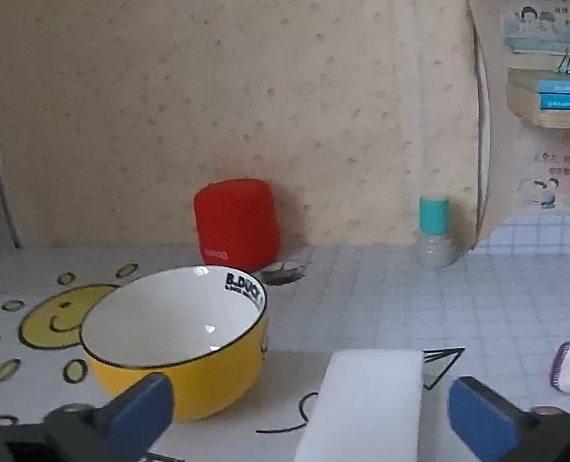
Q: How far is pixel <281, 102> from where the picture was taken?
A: The camera is 43.8 cm from pixel <281, 102>.
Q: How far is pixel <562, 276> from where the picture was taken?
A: The camera is 35.8 cm from pixel <562, 276>.
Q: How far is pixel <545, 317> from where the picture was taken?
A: The camera is 30.7 cm from pixel <545, 317>.
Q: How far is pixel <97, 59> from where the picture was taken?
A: The camera is 46.5 cm from pixel <97, 59>.
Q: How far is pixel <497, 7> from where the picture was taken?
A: The camera is 33.8 cm from pixel <497, 7>.
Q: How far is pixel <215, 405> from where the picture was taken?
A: The camera is 23.3 cm from pixel <215, 405>.
